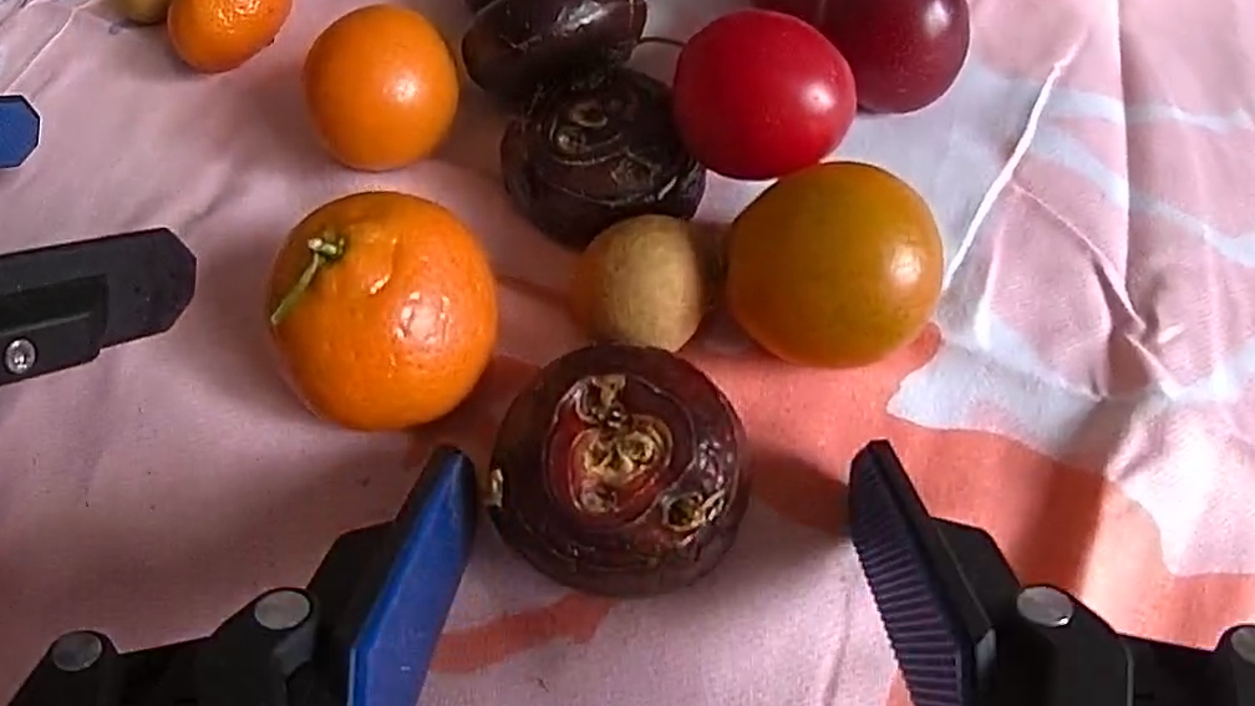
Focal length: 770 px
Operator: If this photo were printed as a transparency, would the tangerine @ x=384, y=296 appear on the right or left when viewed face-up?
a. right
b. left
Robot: b.
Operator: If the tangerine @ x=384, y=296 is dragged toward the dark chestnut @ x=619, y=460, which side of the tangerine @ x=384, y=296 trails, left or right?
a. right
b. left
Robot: b.
